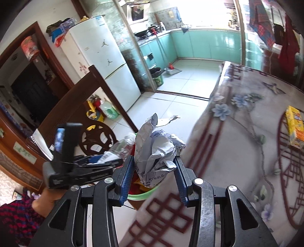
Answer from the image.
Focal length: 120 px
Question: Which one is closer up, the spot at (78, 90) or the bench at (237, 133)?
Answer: the bench at (237, 133)

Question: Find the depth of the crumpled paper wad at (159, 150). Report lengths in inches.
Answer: 4.0 in

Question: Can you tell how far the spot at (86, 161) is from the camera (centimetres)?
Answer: 23.7 cm

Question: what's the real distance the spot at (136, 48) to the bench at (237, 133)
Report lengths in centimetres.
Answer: 154.2 cm

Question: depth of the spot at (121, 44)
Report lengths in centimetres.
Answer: 134.7 cm

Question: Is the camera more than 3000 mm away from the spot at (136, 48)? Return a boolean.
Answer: false

